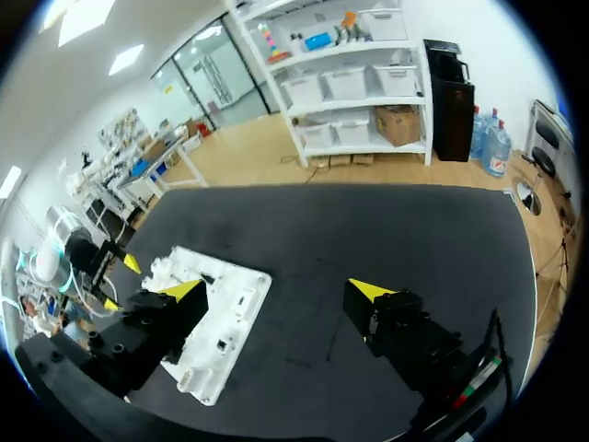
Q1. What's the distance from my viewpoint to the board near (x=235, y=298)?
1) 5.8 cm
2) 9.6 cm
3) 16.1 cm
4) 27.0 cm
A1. 4)

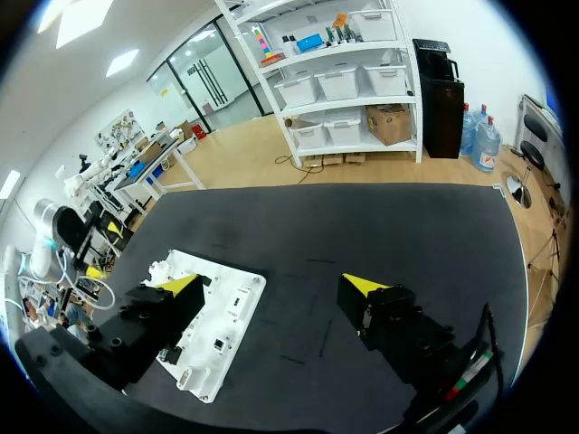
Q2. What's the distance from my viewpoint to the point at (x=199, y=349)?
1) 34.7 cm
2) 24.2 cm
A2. 2)

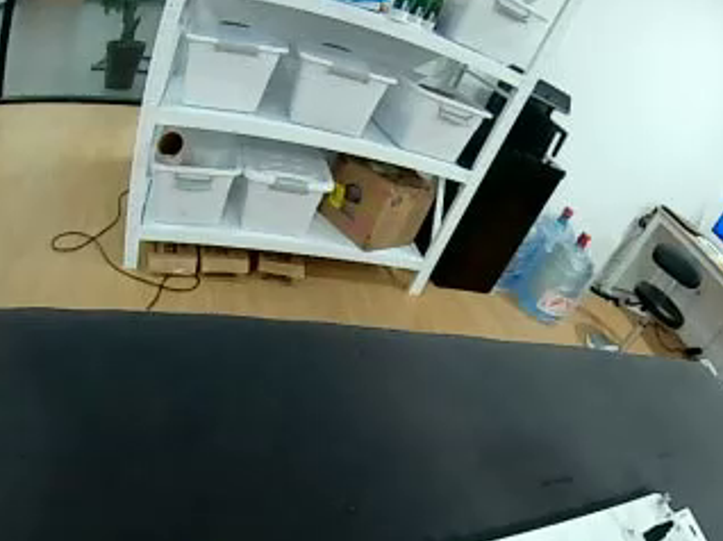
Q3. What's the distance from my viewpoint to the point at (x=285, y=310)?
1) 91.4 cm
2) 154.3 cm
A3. 2)

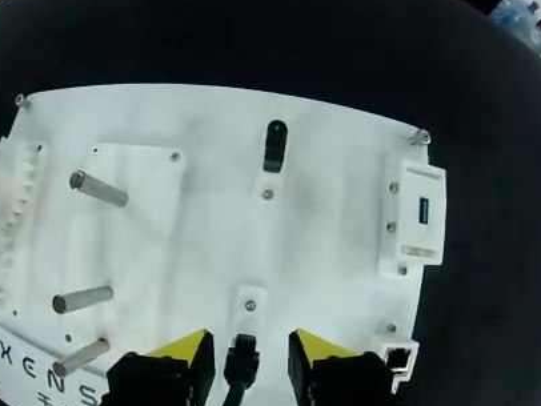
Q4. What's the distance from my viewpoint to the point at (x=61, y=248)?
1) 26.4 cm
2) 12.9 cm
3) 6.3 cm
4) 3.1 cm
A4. 2)

